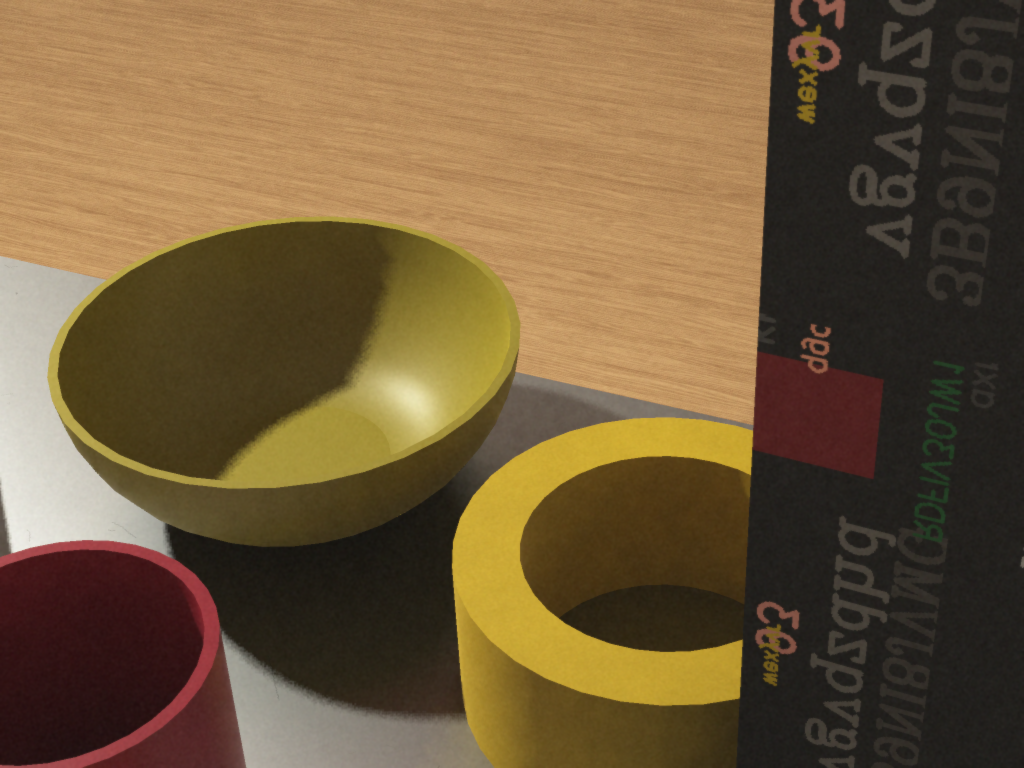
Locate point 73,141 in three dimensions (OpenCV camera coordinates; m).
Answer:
(-0.658, -0.364, 2.707)

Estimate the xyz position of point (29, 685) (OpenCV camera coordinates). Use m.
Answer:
(-0.105, 0.066, 0.393)

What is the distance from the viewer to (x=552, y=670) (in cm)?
43.4

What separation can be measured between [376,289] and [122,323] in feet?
0.277

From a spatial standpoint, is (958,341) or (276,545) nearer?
(958,341)

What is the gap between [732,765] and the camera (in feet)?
1.435

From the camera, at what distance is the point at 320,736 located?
19.05 inches

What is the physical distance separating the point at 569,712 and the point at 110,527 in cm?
18.8

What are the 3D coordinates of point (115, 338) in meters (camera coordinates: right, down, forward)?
(-0.127, -0.015, 0.577)

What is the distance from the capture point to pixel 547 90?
2.780 meters

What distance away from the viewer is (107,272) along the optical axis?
240.7 cm

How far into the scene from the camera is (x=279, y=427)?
0.588 meters

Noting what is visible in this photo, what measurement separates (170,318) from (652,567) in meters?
0.185

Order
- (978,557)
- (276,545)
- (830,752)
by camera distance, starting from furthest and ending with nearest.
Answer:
(276,545) → (830,752) → (978,557)

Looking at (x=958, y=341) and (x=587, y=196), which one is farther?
(x=587, y=196)

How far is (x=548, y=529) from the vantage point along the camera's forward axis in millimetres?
494

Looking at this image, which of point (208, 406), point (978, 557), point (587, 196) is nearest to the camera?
point (978, 557)

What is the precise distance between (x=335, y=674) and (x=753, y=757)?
165 mm

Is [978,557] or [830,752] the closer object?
[978,557]

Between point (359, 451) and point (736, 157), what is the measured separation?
81.72 inches

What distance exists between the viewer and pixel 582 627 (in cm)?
51.3

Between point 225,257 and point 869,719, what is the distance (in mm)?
319

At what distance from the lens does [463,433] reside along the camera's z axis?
0.512 metres
